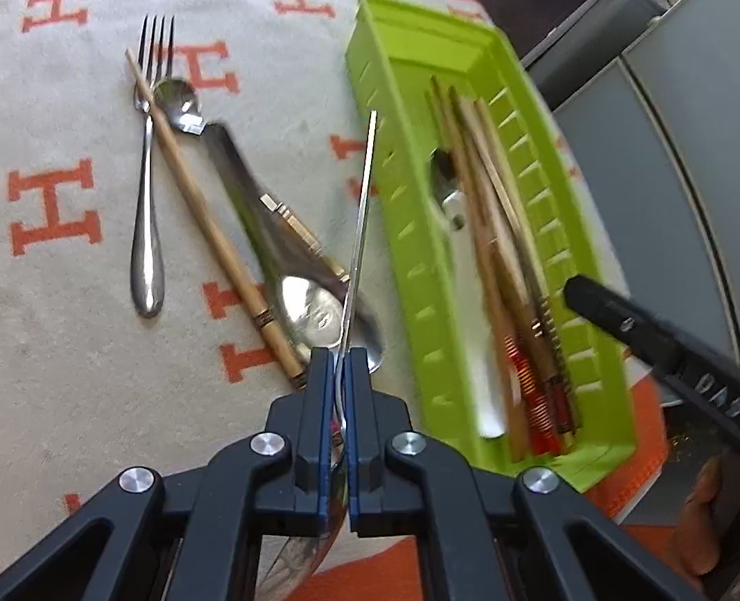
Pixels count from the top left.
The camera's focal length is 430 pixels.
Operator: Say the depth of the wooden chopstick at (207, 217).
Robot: 180 millimeters
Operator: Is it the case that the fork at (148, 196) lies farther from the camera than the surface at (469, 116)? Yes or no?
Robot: no
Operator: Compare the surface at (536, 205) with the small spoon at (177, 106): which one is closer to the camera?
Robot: the small spoon at (177, 106)
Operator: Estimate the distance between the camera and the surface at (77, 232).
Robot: 157 millimeters
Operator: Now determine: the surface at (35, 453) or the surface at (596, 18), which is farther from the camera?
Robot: the surface at (596, 18)
